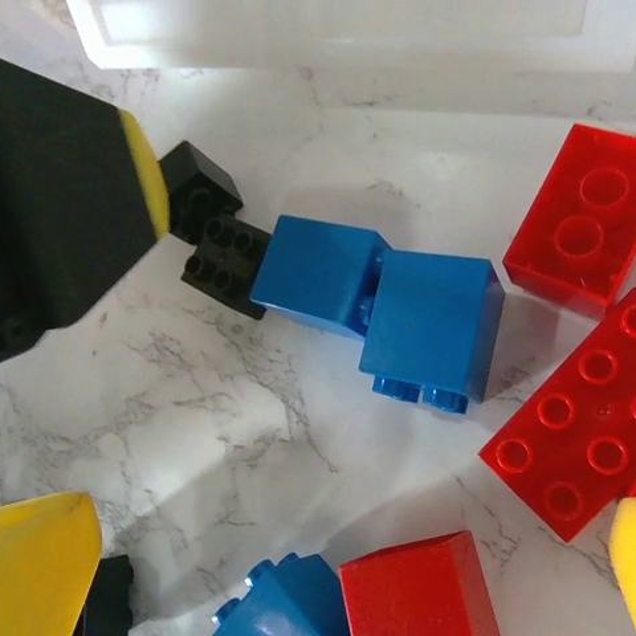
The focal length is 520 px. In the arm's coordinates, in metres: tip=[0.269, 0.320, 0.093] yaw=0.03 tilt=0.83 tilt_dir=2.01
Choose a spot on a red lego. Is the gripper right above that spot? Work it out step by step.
Red lego: pixel (419, 588)
Going straight down, the gripper lands at: (459, 511)
Offset right in the picture: about -0.004 m
Offset up in the picture: about -0.018 m
Picture right, in the arm's axes = (cos(yaw), sin(yaw)) = (cos(0.03), sin(0.03)) = (1.000, 0.030)
Picture up, in the arm's axes = (-sin(yaw), cos(yaw)) = (-0.030, 1.000)
Move = offset right * picture right + offset up * picture up = -0.004 * (1.000, 0.030) + (-0.018) * (-0.030, 1.000) = (-0.003, -0.018) m
Goal = tip + move = (0.269, 0.320) + (-0.003, -0.018) = (0.266, 0.302) m
Distance to move = sqrt((-0.003)^2 + (-0.018)^2) = 0.018 m
Lined up (within 0.02 m)? 0.018 < 0.02, so yes
